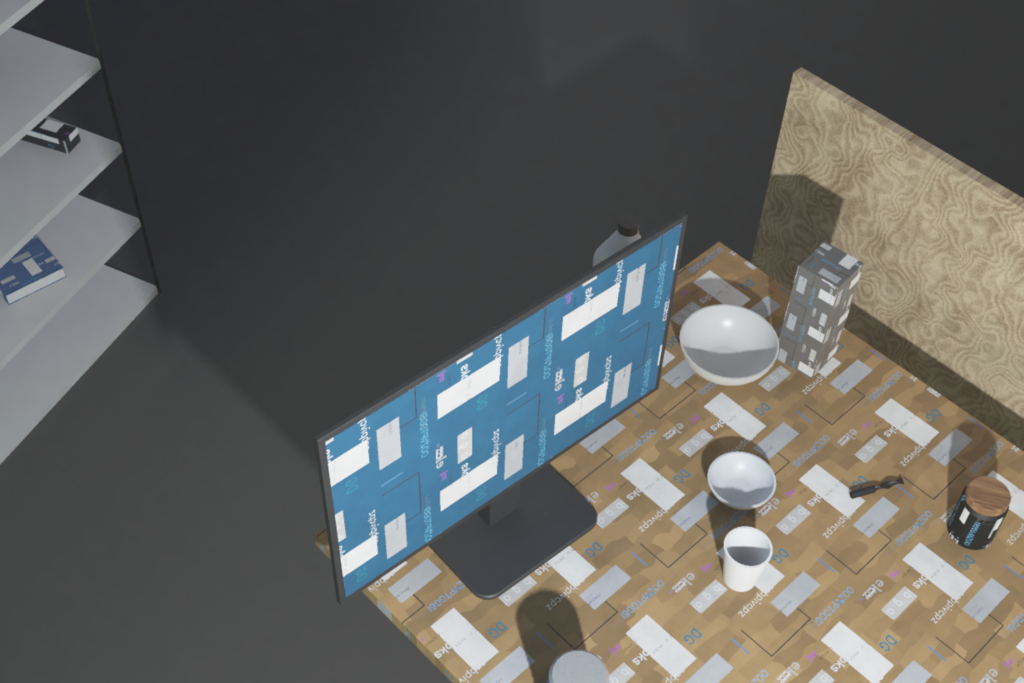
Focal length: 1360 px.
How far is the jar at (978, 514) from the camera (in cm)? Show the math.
Real span ≈ 10.9 cm
Opposite edges: (962, 546), (996, 479)
Span in pixels = √((996 − 962)² + (546 − 479)²) = 75 px
Depth = focal length × real span / span in pixels = 1360 × 10.9 / 75 = 197.7 cm
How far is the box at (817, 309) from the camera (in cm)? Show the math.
Real span ≈ 9.5 cm
Opposite edges: (789, 301), (846, 319)
Span in pixels = √((846 − 789)² + (319 − 301)²) = 60 px
Depth = focal length × real span / span in pixels = 1360 × 9.5 / 60 = 215.3 cm
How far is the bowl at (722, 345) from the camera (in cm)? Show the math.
Real span ≈ 15.0 cm
Opposite edges: (681, 345), (778, 345)
Span in pixels = 778 − 681 = 97 px
Depth = focal length × real span / span in pixels = 1360 × 15.0 / 97 = 210.3 cm
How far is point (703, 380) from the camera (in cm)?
210.6
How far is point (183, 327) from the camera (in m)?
3.101
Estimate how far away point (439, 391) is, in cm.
157.5
